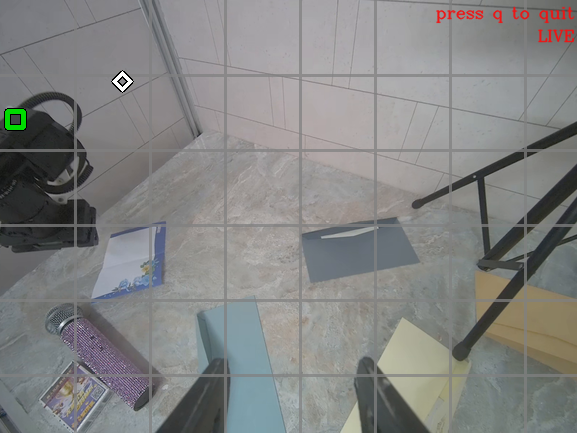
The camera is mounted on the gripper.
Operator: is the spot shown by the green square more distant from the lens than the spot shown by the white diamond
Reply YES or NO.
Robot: NO
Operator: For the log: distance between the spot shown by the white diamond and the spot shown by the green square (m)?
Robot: 0.429
